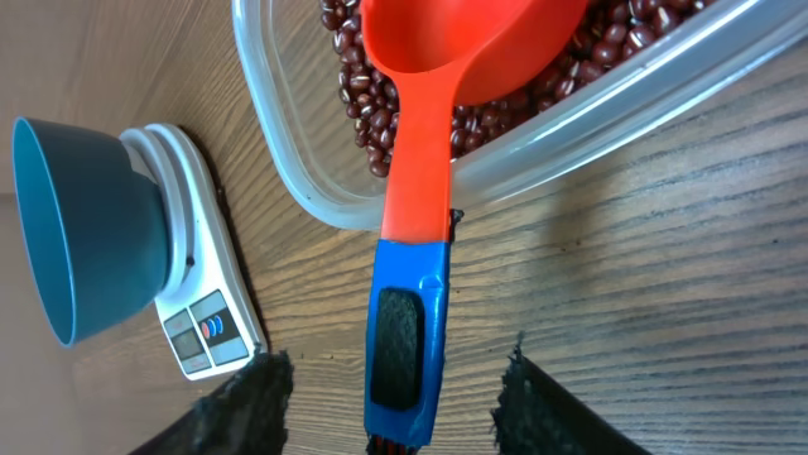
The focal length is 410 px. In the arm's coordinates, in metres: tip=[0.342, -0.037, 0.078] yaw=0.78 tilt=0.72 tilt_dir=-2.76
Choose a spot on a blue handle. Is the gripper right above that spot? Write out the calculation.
Blue handle: at (410, 269)
Spot straight below the gripper: (399, 376)
Gap right in the picture ≈ 0.005 m
Gap up in the picture ≈ 0.028 m
Picture right, in the arm's axes = (cos(yaw), sin(yaw)) = (cos(0.78), sin(0.78)) = (0.711, 0.703)
Picture up, in the arm's axes = (-sin(yaw), cos(yaw)) = (-0.703, 0.711)
Move = gap right * picture right + gap up * picture up = 0.005 * (0.711, 0.703) + 0.028 * (-0.703, 0.711) = (-0.016, 0.023) m
New position = tip + move = (0.342, -0.037) + (-0.016, 0.023) = (0.326, -0.014) m
Length of the move = sqrt((-0.016)^2 + 0.023^2) = 0.028 m
Lined up (within 0.02 m)? 0.028 >= 0.02, so no
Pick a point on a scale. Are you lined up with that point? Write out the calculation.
Scale: at (206, 310)
Spot straight below the gripper: (399, 376)
Gap right in the picture ≈ -0.262 m
Gap up in the picture ≈ -0.071 m (as if seen from straight overhead; perspective puts the point's pixel above the landing spot)
Picture right, in the arm's axes = (cos(yaw), sin(yaw)) = (cos(0.78), sin(0.78)) = (0.711, 0.703)
Picture up, in the arm's axes = (-sin(yaw), cos(yaw)) = (-0.703, 0.711)
Move = gap right * picture right + gap up * picture up = -0.262 * (0.711, 0.703) + (-0.071) * (-0.703, 0.711) = (-0.136, -0.235) m
New position = tip + move = (0.342, -0.037) + (-0.136, -0.235) = (0.206, -0.272) m
Length of the move = sqrt((-0.136)^2 + (-0.235)^2) = 0.272 m
Lined up (within 0.02 m)? 0.272 >= 0.02, so no
